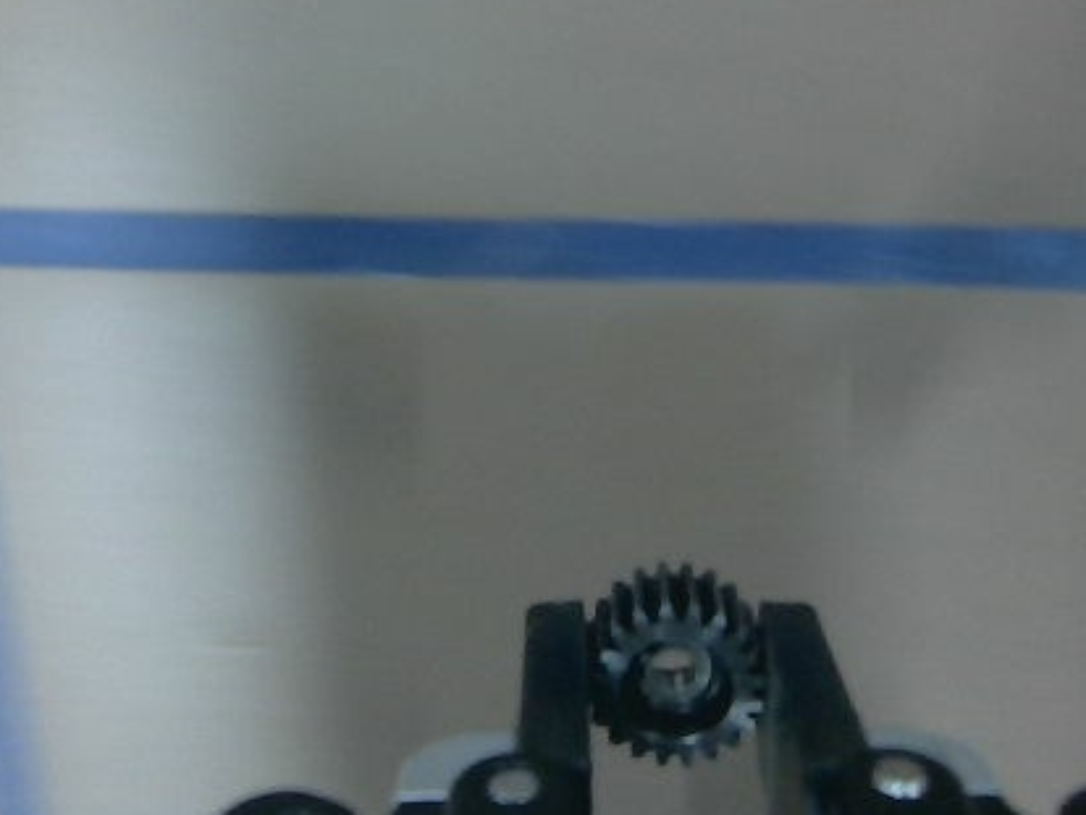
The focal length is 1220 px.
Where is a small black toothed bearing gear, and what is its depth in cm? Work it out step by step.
Position in the image: (678, 645)
Opposite edges: (591, 663), (762, 663)
Size in pixels = 762 - 591 = 171 px
Physical size: about 2.0 cm
Distance from the camera = focal length * physical size / size in pixels = 1220 * 2.0 / 171 = 14.3 cm
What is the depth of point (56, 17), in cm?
20.1
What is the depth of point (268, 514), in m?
0.22
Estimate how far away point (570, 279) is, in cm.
20.6
